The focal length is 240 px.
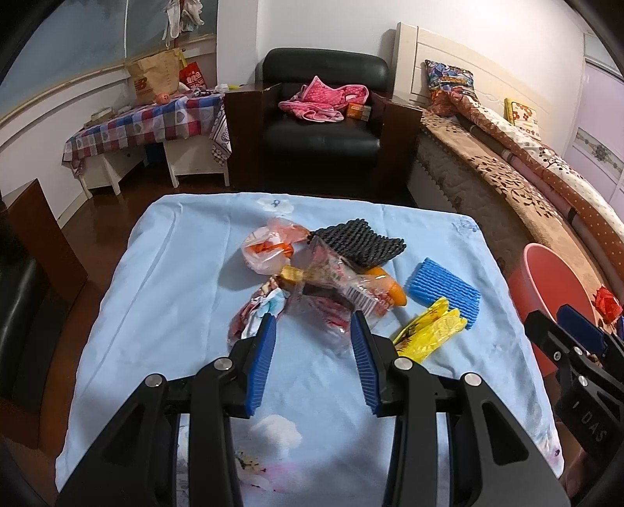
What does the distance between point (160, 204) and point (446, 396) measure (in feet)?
1.276

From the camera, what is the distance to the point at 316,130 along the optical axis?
1004 mm

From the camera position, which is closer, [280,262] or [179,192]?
[280,262]

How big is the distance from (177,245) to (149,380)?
0.807 feet

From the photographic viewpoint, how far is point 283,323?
0.708 feet

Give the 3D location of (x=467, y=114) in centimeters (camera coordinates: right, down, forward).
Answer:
(80.5, -74.6, 89.8)

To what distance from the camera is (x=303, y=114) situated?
3.376 ft

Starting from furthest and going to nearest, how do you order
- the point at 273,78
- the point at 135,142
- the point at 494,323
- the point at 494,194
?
the point at 273,78
the point at 135,142
the point at 494,194
the point at 494,323

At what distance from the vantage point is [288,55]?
3.627 feet

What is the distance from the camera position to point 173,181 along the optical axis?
1.221 meters

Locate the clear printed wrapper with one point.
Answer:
(335,288)

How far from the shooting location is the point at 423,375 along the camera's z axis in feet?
0.222

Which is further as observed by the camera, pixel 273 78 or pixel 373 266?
pixel 273 78

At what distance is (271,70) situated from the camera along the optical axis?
1.147 meters

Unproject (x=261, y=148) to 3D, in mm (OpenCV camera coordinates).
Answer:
(-241, -512, 1034)

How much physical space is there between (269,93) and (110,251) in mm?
1118

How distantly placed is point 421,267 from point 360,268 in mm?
99

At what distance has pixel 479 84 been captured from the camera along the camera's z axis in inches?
42.59
